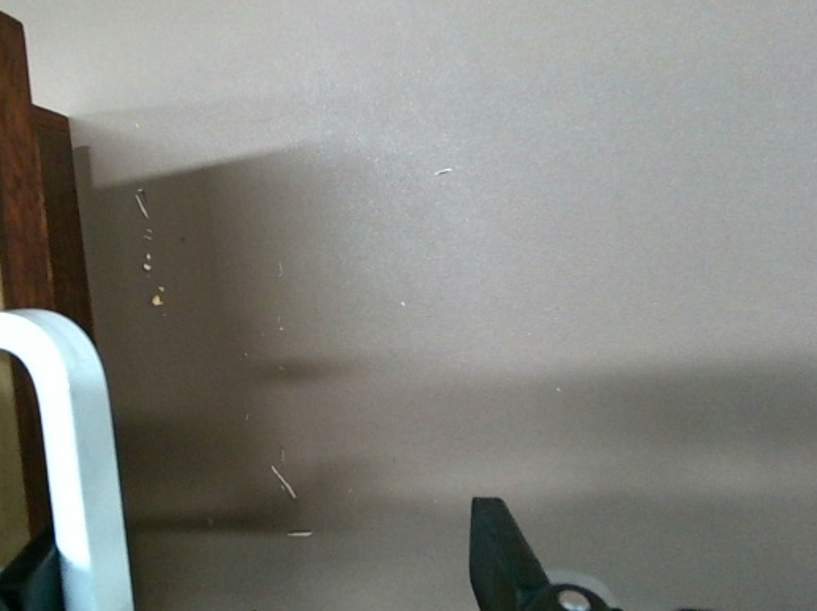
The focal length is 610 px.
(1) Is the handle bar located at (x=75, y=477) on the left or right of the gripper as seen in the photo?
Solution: left
